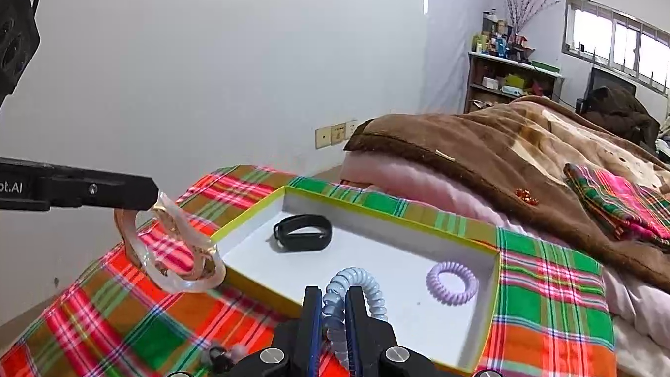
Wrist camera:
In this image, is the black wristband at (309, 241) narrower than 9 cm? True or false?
True.
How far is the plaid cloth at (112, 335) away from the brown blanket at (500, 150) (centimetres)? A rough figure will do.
Estimated: 74 cm.
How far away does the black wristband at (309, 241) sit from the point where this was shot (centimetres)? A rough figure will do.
I'd estimate 33 cm.
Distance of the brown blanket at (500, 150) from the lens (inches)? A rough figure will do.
The depth is 23 in.
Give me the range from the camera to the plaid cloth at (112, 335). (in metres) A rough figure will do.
Approximately 0.23 m.
